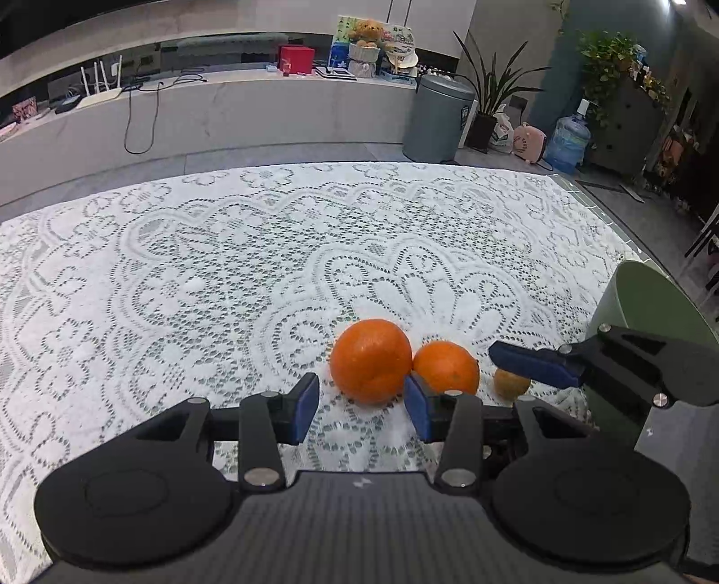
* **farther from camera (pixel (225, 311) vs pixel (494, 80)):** pixel (494, 80)
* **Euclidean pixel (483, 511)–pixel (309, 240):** 0.26m
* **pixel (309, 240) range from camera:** 0.28m
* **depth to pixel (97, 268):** 0.22m
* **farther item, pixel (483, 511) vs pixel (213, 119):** pixel (213, 119)
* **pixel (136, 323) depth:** 0.20m
